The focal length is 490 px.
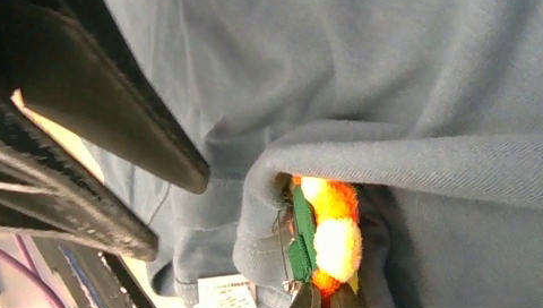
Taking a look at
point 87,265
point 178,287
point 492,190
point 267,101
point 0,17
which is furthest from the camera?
point 87,265

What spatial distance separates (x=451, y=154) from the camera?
0.114m

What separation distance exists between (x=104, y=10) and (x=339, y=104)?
0.077 meters

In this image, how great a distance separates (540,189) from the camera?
0.103 meters

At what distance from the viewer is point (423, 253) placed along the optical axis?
5.91 inches

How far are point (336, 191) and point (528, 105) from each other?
0.185 ft

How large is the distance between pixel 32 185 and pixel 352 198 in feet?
0.294

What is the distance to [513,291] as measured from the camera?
0.125m

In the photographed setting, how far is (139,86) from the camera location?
0.515ft

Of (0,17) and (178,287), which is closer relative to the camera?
(0,17)

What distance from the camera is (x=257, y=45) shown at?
191 mm

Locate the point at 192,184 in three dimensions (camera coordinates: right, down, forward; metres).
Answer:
(-0.026, 0.010, 0.172)

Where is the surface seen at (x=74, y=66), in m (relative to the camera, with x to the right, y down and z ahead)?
(-0.058, -0.026, 0.154)

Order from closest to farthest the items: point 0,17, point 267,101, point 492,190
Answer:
point 492,190, point 0,17, point 267,101

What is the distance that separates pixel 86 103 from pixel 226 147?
6.6 centimetres

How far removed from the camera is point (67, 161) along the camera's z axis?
14.0 centimetres

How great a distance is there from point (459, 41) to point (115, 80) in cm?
9.9

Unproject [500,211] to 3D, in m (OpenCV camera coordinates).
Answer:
(0.062, 0.016, 0.127)

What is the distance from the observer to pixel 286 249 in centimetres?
18.1

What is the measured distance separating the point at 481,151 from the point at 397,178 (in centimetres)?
2.3

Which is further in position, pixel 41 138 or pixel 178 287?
pixel 178 287

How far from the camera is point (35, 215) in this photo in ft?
0.523

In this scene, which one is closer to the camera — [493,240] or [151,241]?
[493,240]
